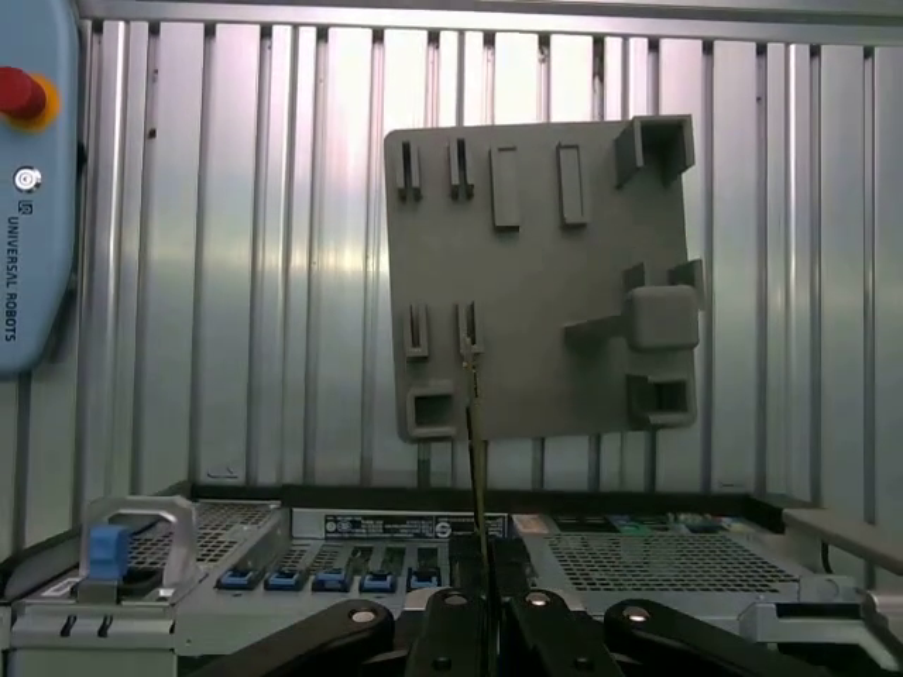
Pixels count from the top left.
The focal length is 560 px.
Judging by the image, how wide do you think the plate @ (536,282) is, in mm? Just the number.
200
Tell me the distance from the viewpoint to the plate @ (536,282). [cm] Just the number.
38.4
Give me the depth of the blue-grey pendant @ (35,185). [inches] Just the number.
13.9
